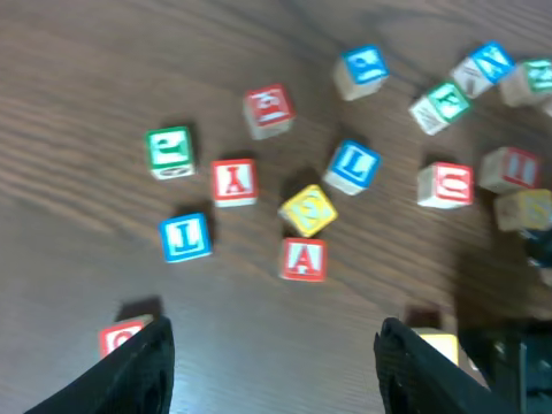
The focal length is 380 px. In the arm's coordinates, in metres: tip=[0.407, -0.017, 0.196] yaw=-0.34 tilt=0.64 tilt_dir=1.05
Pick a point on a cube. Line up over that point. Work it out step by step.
Cube: at (304, 259)
Spot straight below the gripper: (236, 294)
Offset right in the image ≈ 0.047 m
Offset up in the image ≈ 0.027 m
Image right, in the arm's axes = (cos(yaw), sin(yaw)) = (cos(-0.34), sin(-0.34)) = (0.943, -0.333)
Image up, in the arm's axes = (-sin(yaw), cos(yaw)) = (0.333, 0.943)
Move = offset right × image right + offset up × image up = 0.047 × (0.943, -0.333) + 0.027 × (0.333, 0.943) = (0.053, 0.010) m
Target = tip + move = (0.407, -0.017) + (0.053, 0.010) = (0.460, -0.007) m
Length of the move = √(0.053² + 0.010²) = 0.054 m
Lined up to begin with (within 0.02 m)? 0.054 ≥ 0.02, so no
